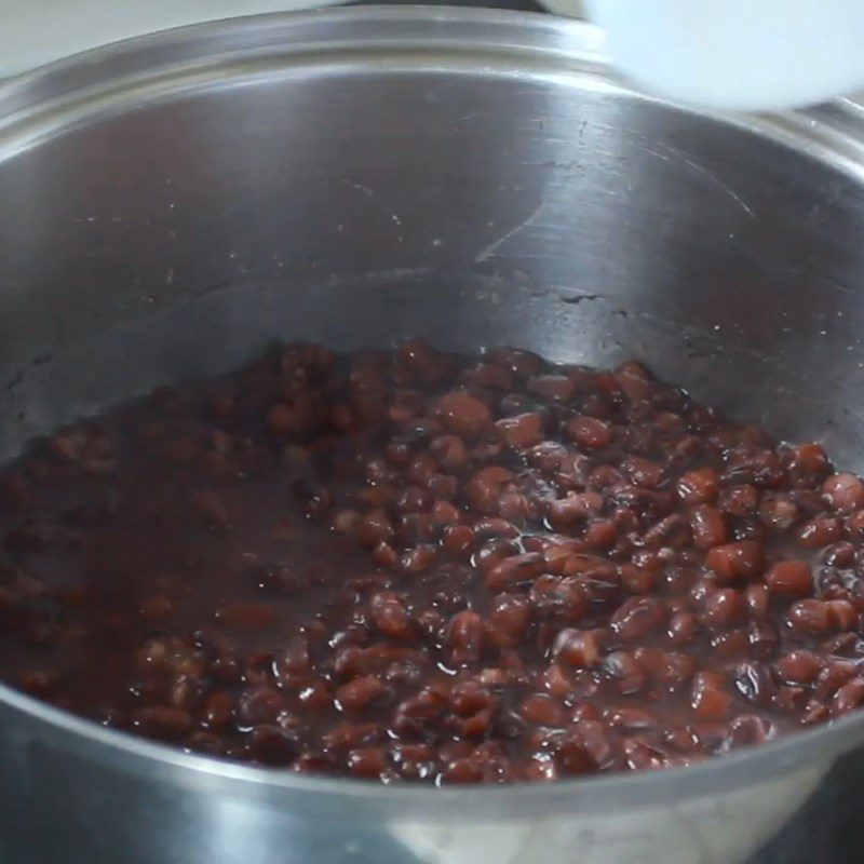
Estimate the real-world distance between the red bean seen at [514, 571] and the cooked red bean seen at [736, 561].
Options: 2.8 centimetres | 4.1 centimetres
4.1 centimetres
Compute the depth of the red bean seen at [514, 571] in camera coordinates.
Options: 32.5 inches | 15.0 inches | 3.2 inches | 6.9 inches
15.0 inches
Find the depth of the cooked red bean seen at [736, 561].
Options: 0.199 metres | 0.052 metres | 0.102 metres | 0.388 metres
0.388 metres
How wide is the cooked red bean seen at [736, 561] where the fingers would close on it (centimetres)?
0.7 centimetres
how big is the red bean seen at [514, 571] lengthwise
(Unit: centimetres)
1.1 centimetres
